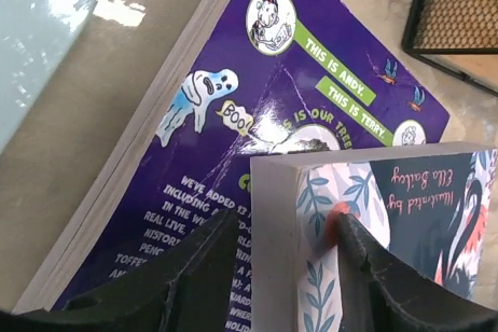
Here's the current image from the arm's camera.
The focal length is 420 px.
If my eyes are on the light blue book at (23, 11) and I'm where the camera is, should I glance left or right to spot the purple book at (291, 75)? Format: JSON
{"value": "right"}
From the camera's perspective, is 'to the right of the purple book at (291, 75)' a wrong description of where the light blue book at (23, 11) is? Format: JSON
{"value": "yes"}
